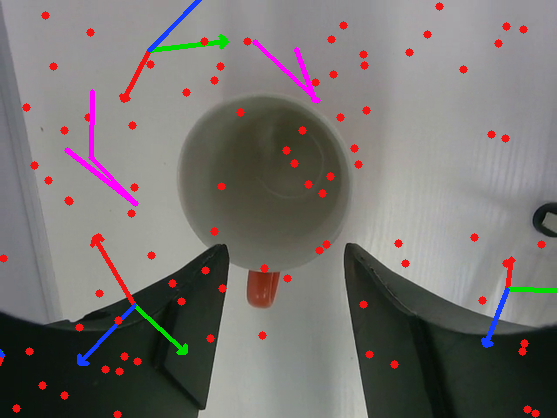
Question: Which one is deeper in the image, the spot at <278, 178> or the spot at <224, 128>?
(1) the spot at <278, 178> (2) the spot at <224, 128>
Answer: 1

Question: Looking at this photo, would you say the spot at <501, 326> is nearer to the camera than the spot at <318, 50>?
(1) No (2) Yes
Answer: 2

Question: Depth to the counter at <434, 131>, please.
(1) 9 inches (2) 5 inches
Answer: 1

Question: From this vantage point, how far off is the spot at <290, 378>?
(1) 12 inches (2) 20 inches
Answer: 1

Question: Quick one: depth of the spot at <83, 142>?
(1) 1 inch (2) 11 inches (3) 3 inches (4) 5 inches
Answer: 2

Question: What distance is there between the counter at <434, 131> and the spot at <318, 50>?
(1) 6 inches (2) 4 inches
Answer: 2

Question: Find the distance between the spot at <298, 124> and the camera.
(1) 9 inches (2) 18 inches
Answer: 1

